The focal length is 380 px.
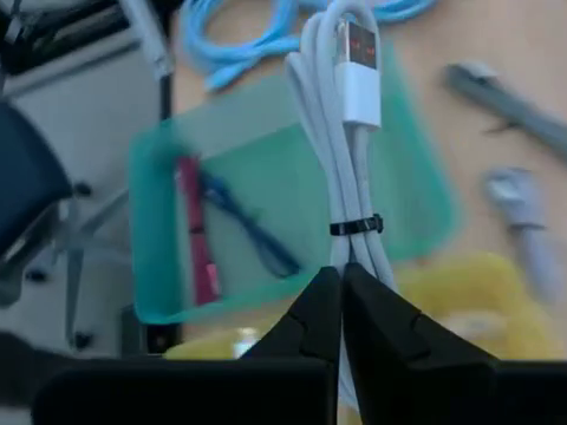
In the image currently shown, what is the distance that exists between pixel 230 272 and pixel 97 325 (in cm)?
124.8

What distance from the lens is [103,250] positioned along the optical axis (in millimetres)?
1414

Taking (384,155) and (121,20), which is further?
(121,20)

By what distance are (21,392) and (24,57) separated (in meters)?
0.741

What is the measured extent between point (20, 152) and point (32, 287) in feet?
2.409

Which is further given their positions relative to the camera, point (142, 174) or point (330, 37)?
point (142, 174)

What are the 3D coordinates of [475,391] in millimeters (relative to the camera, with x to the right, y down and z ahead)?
(19, 18, 37)

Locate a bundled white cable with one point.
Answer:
(349, 155)

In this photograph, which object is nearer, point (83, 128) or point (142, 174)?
point (142, 174)

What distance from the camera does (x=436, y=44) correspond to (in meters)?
0.363

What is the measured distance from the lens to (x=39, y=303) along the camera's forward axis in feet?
4.809

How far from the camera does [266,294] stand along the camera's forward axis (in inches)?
11.15

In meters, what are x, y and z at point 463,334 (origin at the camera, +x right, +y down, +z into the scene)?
(0.133, 0.090, 0.273)

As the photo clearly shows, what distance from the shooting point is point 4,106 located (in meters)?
1.109

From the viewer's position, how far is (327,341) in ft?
0.205

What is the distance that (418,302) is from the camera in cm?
27.8

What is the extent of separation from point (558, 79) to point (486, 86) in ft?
0.192

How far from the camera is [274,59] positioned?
42.3 centimetres
